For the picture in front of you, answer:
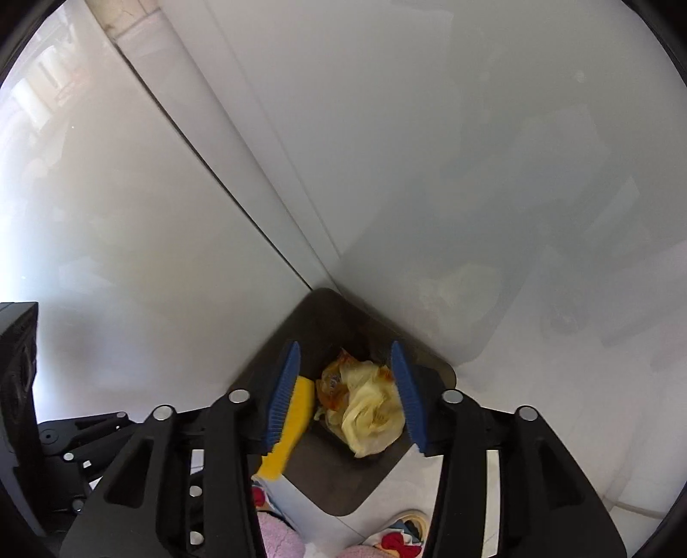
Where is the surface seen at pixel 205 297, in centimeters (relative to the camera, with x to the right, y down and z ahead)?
(-11.7, 1.3, 20.5)

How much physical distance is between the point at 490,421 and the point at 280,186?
0.186 metres

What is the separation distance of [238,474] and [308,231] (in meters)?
0.206

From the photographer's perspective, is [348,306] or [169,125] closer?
[169,125]

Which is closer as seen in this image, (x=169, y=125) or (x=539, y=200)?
(x=539, y=200)

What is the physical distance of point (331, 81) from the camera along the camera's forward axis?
0.065 meters

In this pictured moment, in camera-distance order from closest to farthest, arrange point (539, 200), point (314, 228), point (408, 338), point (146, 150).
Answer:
point (539, 200), point (146, 150), point (314, 228), point (408, 338)

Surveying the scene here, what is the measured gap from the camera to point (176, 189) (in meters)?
0.138

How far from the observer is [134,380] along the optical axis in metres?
0.175

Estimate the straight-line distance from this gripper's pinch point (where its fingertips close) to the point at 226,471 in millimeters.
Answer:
90

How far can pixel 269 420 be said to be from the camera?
68 mm

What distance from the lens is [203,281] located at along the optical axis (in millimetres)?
195

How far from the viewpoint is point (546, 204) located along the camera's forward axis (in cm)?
5.1

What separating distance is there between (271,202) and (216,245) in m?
0.057

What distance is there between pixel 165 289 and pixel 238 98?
0.144m

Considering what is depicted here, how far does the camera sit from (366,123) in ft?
0.244

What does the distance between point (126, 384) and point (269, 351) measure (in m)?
0.188

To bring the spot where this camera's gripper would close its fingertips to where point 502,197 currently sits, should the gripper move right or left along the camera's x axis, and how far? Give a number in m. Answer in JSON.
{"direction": "right", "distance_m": 0.044}

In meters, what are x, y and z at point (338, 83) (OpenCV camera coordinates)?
(-0.001, -0.062, 0.065)

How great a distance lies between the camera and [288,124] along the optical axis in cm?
10.4

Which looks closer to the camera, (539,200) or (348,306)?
(539,200)

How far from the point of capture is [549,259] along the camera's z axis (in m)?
0.064

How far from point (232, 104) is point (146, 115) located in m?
0.052

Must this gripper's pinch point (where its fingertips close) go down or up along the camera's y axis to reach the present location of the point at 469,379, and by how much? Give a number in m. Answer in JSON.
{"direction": "down", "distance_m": 0.062}

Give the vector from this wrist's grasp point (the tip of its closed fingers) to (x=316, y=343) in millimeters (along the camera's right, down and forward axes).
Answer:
(-36, 43, 212)

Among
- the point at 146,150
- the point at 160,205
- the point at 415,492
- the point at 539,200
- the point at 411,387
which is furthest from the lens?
the point at 415,492

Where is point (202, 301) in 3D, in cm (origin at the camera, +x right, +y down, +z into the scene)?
(-12.0, 1.7, 20.5)
